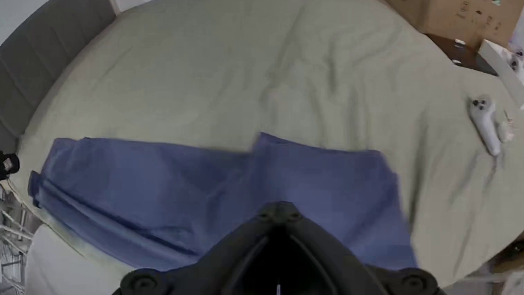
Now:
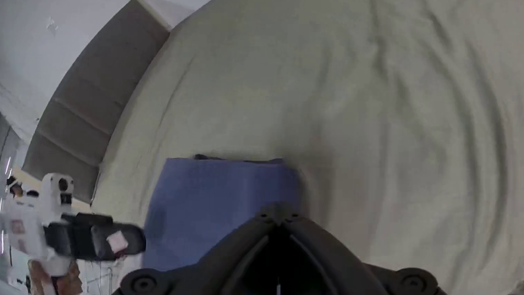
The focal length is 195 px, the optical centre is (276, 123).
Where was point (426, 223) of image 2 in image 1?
hidden
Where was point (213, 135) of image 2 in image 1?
[122, 128]
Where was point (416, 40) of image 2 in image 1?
[305, 82]
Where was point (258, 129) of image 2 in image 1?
[156, 131]
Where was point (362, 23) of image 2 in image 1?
[268, 59]
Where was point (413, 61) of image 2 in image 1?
[294, 99]
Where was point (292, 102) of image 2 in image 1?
[187, 114]
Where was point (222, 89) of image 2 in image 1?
[139, 90]
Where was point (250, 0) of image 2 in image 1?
[193, 9]
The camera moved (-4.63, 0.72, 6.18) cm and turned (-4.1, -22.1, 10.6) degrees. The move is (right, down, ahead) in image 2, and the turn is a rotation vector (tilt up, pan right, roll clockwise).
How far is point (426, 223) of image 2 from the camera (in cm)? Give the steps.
Match in image 1: hidden, so can't triangulate
Depth by eye ≈ 12.2 cm
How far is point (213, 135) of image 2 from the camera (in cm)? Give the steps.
Match in image 1: (122, 128)
Lens distortion: too large to triangulate
Depth by eye ≈ 30.7 cm
